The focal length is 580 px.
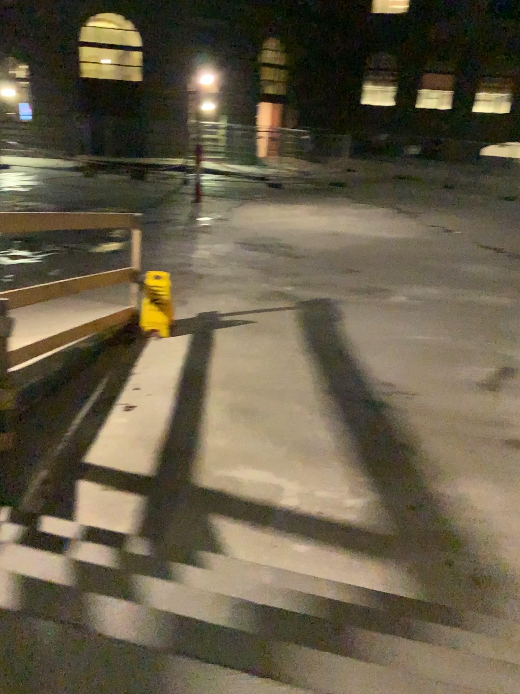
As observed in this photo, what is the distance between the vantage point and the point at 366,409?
4.69 m

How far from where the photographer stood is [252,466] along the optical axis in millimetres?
3894

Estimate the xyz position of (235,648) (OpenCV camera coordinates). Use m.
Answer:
(-0.07, 0.93, 1.79)

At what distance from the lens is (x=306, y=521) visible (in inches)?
134

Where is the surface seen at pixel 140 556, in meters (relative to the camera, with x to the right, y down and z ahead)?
(-0.53, 0.93, 2.57)

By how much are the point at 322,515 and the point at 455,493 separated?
930mm

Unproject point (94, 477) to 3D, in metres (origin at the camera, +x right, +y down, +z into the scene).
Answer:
(-1.04, 0.82, 3.63)

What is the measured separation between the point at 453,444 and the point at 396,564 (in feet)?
4.75

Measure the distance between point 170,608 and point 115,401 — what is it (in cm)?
274

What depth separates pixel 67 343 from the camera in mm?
4760

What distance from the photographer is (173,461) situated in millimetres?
3891

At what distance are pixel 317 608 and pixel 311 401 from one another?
2.56 m

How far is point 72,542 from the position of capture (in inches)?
102

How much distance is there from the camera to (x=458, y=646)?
209 cm

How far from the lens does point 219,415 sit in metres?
4.49

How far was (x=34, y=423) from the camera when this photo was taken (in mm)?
4130

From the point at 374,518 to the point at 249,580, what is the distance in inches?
46.3

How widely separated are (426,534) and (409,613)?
0.95m
